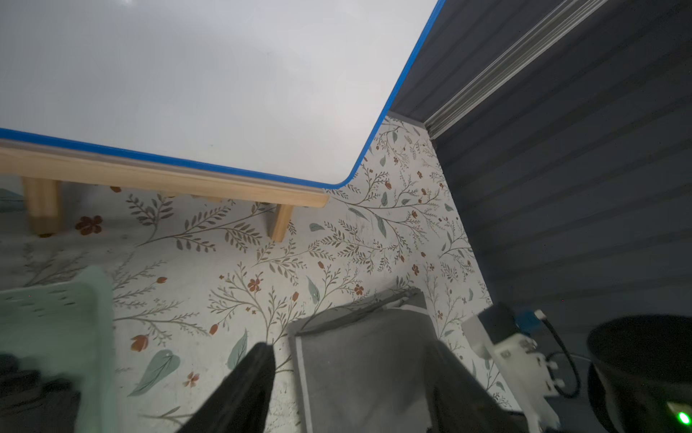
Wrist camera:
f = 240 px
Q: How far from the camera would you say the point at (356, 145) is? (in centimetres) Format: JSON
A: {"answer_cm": 23.1}
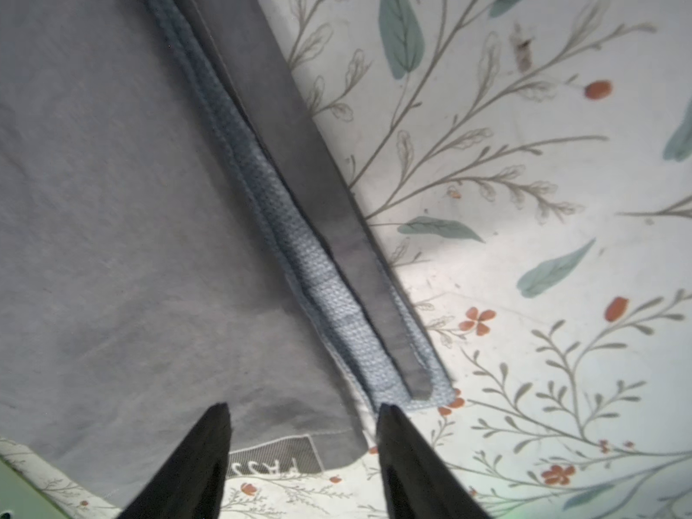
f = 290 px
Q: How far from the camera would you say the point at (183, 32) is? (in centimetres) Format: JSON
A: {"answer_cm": 9.7}
